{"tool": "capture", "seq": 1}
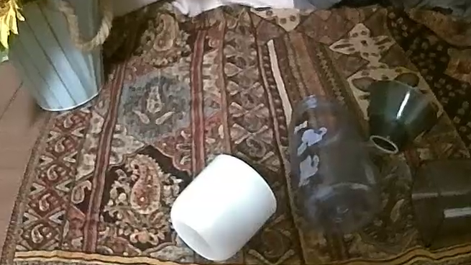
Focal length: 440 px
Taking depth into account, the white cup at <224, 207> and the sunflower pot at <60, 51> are 26.7 centimetres apart.
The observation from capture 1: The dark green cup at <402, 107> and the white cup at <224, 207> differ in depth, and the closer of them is the white cup.
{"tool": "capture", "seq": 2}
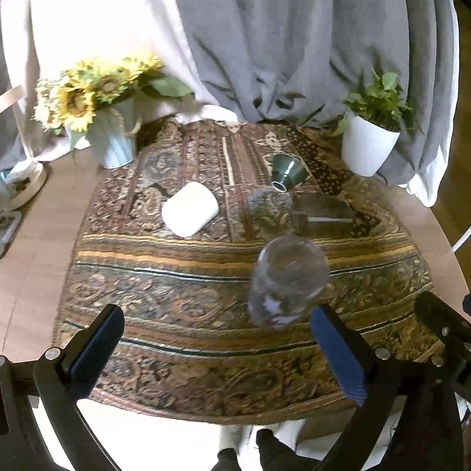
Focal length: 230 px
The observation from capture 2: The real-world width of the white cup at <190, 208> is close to 8.5 centimetres.
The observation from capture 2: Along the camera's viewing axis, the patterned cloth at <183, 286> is 30.9 centimetres out.
